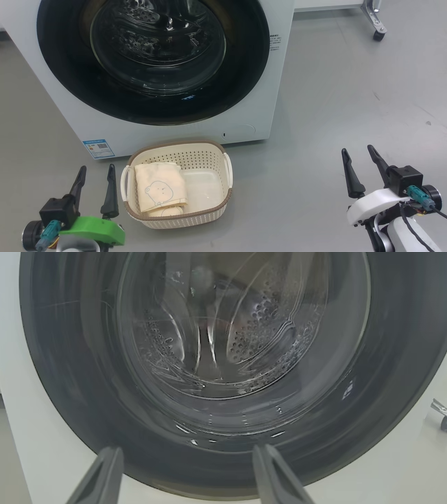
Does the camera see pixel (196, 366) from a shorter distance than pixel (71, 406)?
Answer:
No
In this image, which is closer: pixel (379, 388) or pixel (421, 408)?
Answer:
Pixel (379, 388)
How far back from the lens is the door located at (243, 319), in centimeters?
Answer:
45.4 centimetres
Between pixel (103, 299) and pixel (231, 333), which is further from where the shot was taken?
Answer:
Pixel (231, 333)
